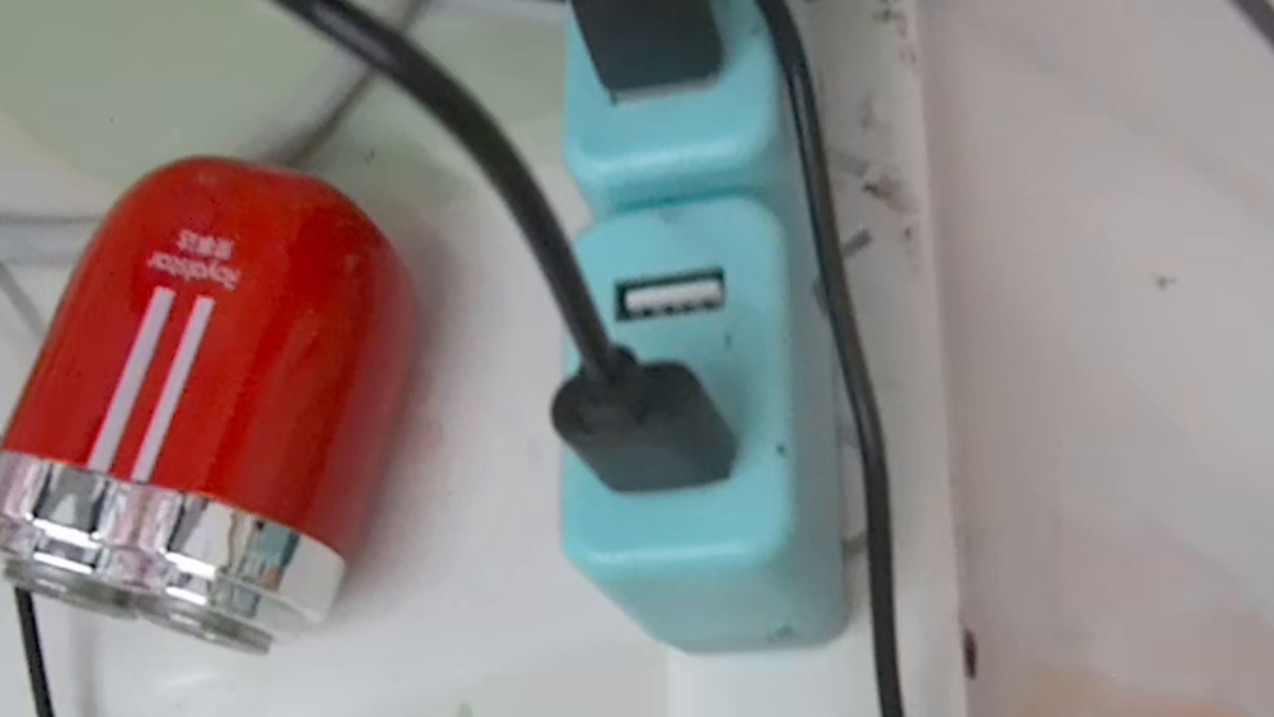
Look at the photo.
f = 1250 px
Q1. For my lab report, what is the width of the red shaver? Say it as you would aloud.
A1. fifty-four millimetres

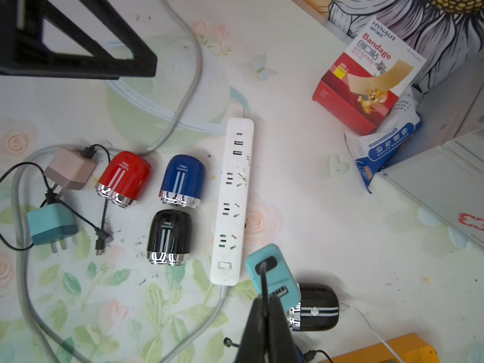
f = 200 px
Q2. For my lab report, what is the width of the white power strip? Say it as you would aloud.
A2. forty-one millimetres

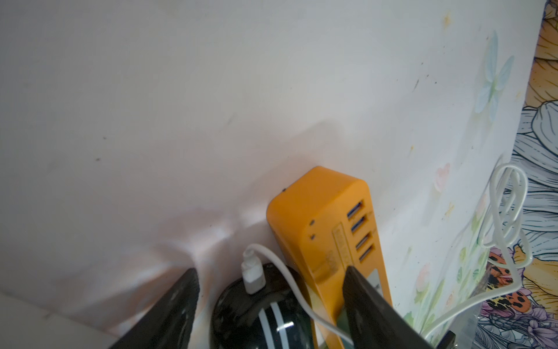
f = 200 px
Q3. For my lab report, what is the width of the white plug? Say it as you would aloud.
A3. eleven millimetres

